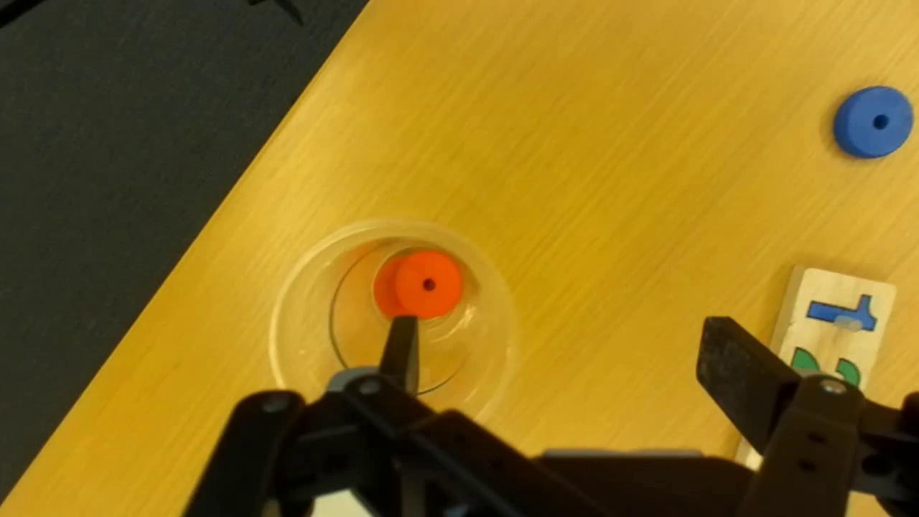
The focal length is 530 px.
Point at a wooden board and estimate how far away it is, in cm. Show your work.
Location: (837, 306)
Edges: (781, 309), (881, 339)
Size in pixels = √((881 − 781)² + (339 − 309)²) = 104 px
True size ≈ 5.6 cm
Depth = focal length × true size ÷ size in pixels = 530 × 5.6 ÷ 104 = 28.5 cm
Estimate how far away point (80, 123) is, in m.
1.31
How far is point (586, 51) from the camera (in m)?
0.29
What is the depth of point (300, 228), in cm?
30.6
